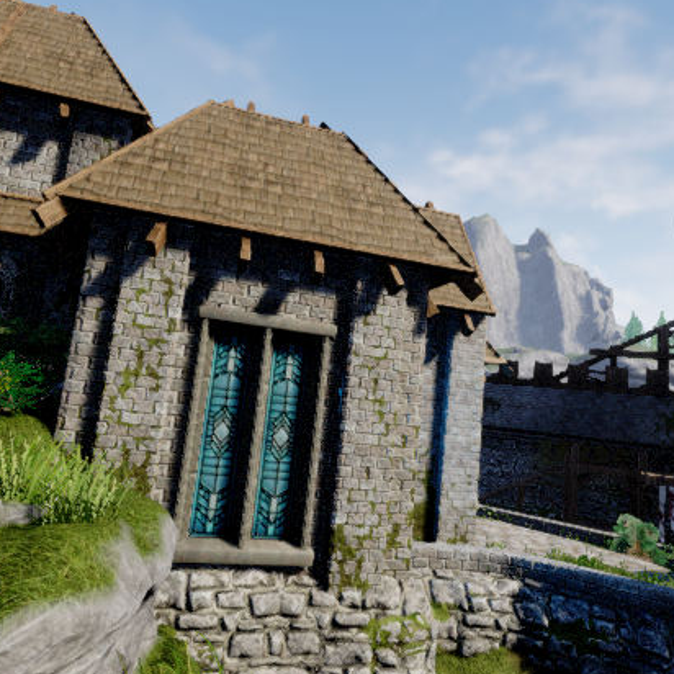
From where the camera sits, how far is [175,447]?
8199 mm

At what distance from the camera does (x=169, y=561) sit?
218 inches

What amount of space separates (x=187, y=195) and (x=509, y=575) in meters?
9.68

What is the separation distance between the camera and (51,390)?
8080mm

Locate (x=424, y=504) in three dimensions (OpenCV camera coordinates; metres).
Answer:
(2.04, 3.94, 12.67)

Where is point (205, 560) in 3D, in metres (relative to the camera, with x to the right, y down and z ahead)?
(-2.03, 3.40, 8.07)

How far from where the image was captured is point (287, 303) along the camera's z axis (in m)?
8.95

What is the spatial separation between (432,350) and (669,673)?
7.28 metres

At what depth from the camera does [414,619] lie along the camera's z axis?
29.2 feet

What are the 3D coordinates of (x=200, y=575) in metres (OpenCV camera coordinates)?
(-2.09, 3.59, 8.00)

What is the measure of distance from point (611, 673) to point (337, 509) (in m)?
5.75

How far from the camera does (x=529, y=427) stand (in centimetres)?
3194

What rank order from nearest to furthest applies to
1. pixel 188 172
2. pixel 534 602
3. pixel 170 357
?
1. pixel 170 357
2. pixel 188 172
3. pixel 534 602

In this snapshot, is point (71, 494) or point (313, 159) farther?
point (313, 159)

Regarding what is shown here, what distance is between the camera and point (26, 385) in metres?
8.13

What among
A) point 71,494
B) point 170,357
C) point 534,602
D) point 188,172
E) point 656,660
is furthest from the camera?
point 534,602

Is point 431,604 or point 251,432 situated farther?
point 431,604

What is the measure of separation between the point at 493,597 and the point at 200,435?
260 inches

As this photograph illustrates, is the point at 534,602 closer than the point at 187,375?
No

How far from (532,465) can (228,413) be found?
2769cm

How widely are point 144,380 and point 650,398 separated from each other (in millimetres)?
29961

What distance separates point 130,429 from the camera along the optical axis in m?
7.82

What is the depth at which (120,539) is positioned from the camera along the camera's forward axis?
187 inches
